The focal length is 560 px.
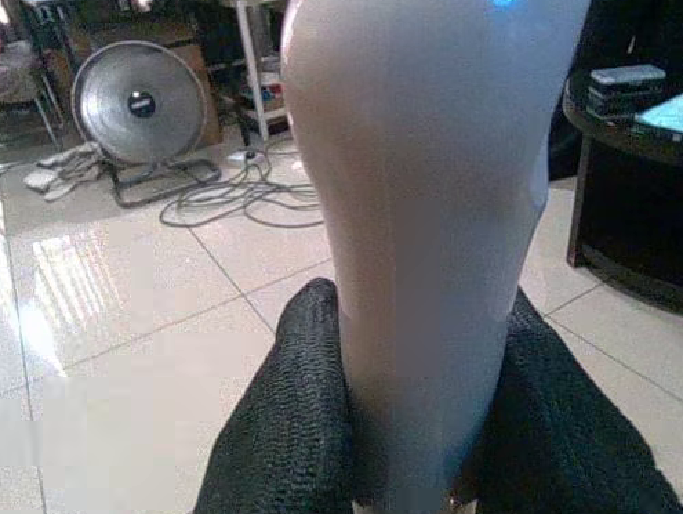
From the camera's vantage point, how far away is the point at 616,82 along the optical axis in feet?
4.050

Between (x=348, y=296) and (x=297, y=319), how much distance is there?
0.045ft

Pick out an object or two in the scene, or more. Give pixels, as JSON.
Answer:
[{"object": "pale handle knob", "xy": [428, 212]}]

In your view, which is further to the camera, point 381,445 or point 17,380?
point 17,380

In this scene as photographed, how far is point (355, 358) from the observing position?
2.55 inches

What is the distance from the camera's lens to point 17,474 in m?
1.052

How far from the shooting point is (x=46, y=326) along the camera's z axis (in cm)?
141.8

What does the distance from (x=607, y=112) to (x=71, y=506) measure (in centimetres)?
133.8

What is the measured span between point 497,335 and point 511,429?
0.52 inches

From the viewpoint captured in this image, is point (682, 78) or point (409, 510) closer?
point (409, 510)

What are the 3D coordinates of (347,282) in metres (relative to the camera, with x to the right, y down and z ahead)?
(0.001, 0.003, 0.061)

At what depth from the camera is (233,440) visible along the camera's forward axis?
0.062 m

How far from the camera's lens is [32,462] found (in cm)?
107.2

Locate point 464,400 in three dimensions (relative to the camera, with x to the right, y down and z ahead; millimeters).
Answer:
(14, 16, 64)

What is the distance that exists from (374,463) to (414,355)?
0.020m

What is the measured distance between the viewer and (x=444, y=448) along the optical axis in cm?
6.8

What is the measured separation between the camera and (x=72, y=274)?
5.288 feet
